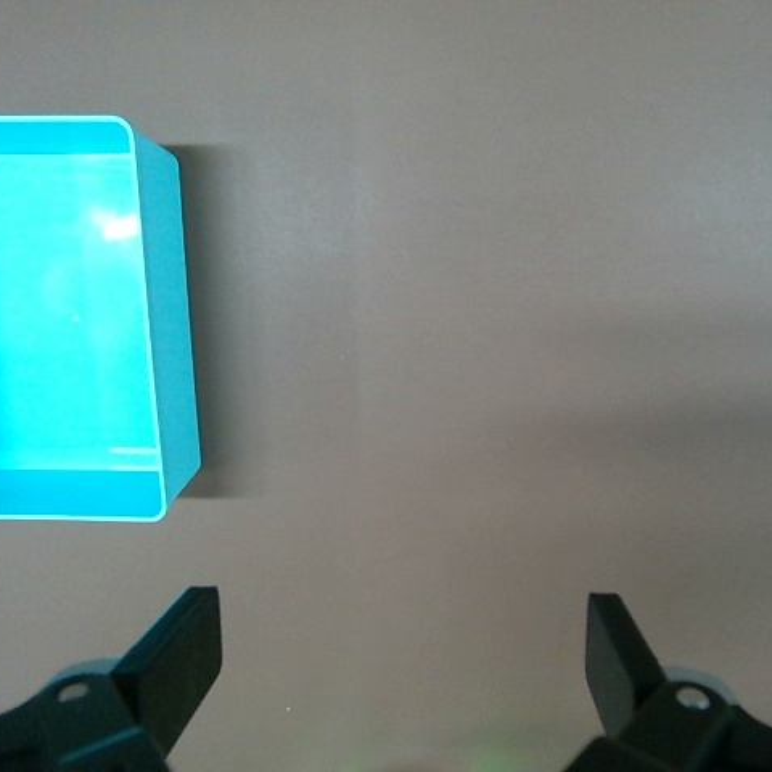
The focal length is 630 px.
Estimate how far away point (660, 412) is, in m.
0.607
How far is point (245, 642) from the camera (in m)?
0.666
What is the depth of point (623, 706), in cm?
12.0
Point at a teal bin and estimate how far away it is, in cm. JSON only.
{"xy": [61, 393], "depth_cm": 61.3}
